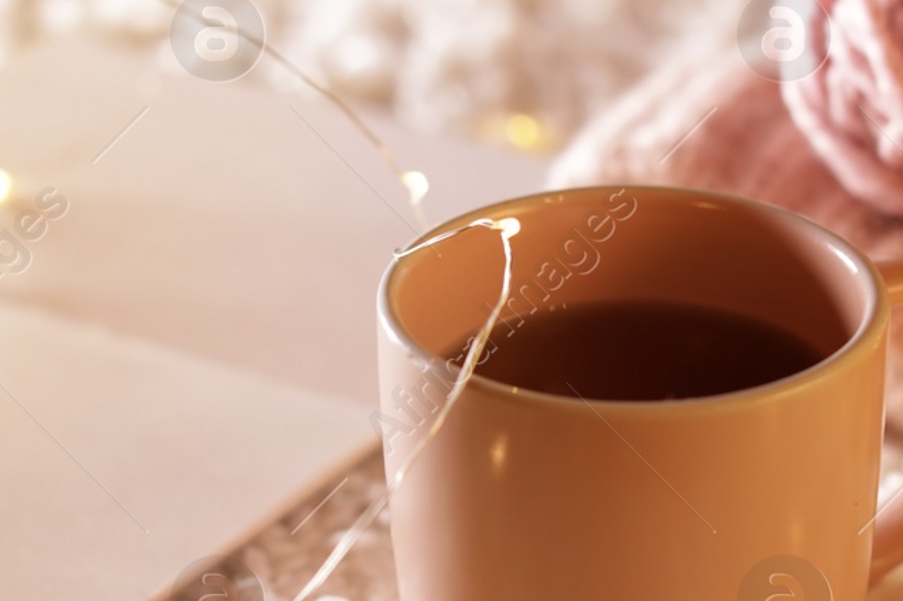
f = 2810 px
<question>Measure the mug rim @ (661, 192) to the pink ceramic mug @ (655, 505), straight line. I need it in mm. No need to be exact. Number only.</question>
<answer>71</answer>
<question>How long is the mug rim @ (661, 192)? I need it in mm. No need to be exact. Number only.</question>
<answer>82</answer>
